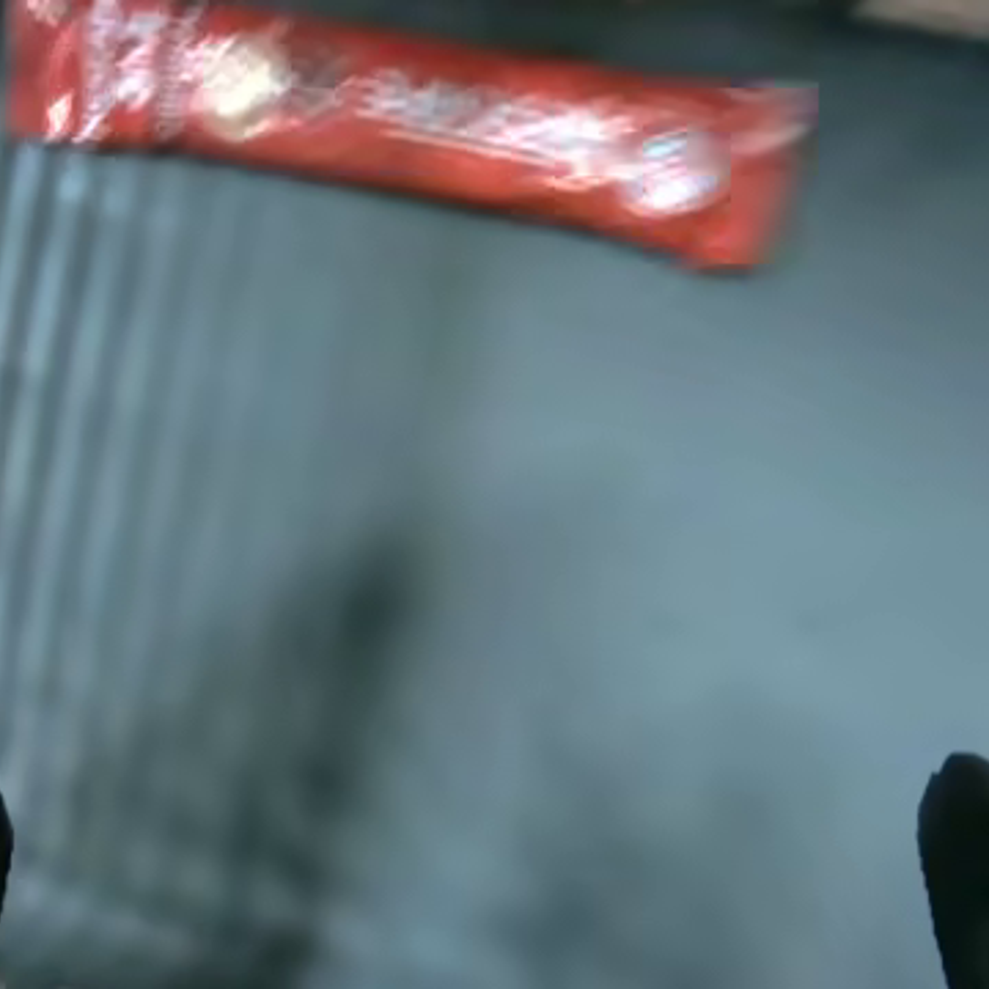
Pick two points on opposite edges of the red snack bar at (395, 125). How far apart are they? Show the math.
Actual span: about 16.3 cm
Endpoints: (10, 69), (791, 183)
Apparent span = sqrt((791 - 10)^2 + (183 - 69)^2) = 789 px
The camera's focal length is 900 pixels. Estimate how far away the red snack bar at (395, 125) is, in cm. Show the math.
Distance = focal length * actual span / apparent span = 900 * 16.3 / 789 = 18.6 cm
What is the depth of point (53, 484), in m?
0.202
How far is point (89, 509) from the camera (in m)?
0.202
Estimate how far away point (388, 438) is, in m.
0.193
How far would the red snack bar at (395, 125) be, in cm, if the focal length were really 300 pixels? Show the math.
Distance = focal length * actual span / apparent span = 300 * 16.3 / 789 = 6.2 cm
